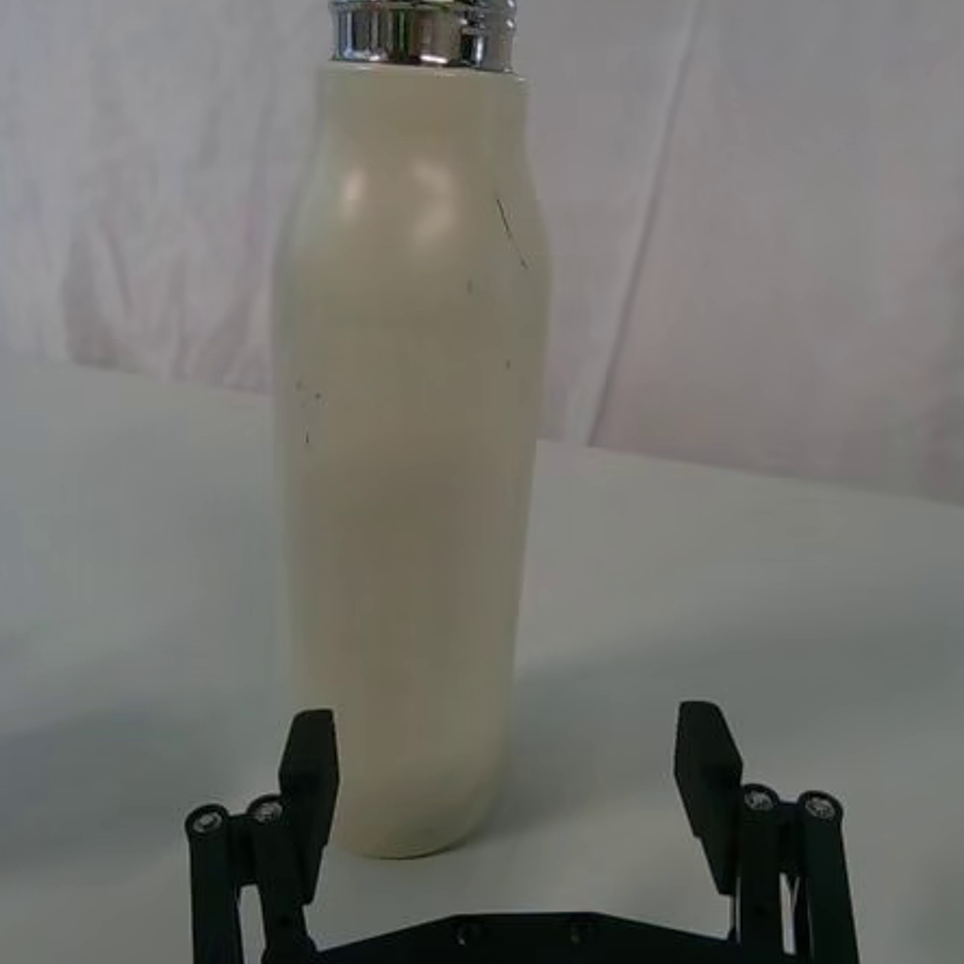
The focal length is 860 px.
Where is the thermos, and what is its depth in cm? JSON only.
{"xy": [407, 465], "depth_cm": 18.1}
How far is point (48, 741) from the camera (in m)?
0.274
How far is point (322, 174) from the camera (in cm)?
16.9
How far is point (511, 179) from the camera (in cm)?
17.3
